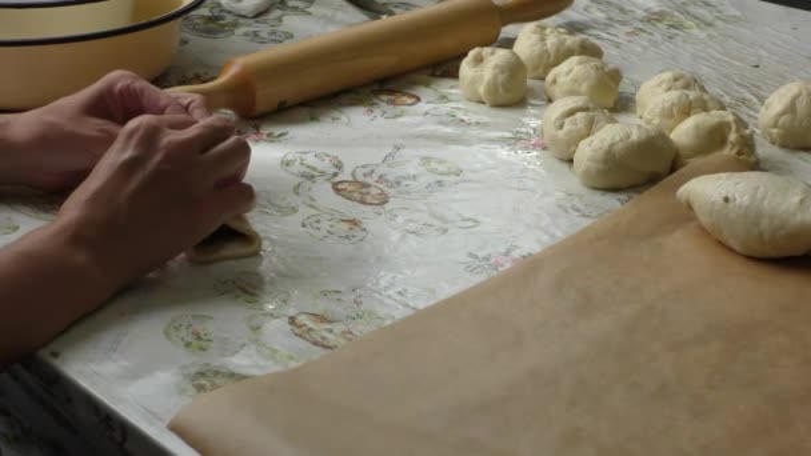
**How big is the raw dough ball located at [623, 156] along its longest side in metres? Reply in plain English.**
0.063m.

